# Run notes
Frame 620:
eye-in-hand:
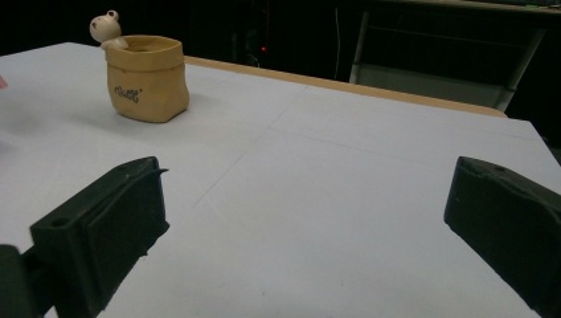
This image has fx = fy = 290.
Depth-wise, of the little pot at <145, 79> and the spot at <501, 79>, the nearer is the little pot at <145, 79>.
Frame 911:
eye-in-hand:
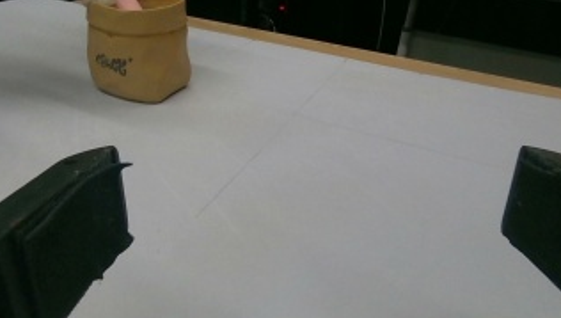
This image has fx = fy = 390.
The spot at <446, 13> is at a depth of 59.6 inches.
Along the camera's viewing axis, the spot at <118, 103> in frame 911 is 12.5 inches out.
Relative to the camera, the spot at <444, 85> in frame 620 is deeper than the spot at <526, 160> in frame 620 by 48.1 inches.
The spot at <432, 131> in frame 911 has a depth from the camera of 11.9 inches.
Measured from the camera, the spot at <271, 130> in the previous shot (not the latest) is 12.2 inches away.
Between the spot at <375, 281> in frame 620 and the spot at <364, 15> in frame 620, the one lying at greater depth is the spot at <364, 15> in frame 620.
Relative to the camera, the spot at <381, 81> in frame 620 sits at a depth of 64.1 inches.
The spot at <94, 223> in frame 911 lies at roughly 3.0 inches from the camera.
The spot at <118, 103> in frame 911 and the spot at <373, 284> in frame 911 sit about 9.7 inches from each other.
